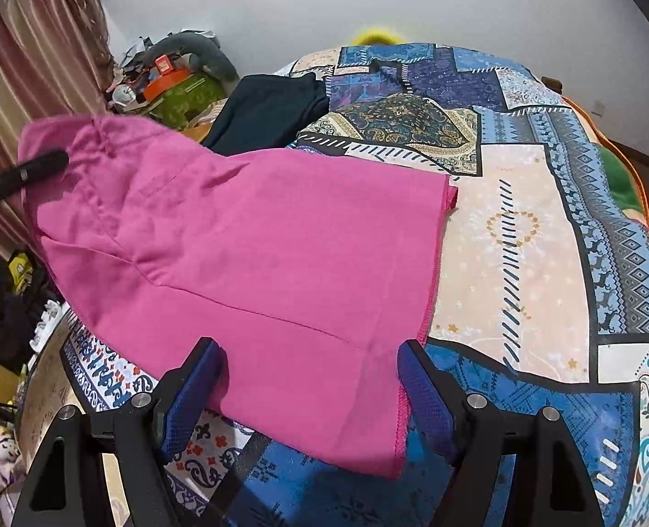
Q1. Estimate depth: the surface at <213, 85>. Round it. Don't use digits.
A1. One hundred forty-one centimetres.

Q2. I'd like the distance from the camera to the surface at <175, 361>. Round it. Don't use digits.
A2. Eleven centimetres.

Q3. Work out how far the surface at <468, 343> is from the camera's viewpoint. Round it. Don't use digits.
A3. Fourteen centimetres.

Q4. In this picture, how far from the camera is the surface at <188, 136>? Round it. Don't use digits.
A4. Seventy-seven centimetres.

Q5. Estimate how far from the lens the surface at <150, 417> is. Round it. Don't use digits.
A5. Six centimetres.

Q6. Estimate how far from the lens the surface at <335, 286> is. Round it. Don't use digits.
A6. Fourteen centimetres.

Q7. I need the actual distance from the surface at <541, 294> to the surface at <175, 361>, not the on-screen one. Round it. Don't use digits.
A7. Twenty-three centimetres.

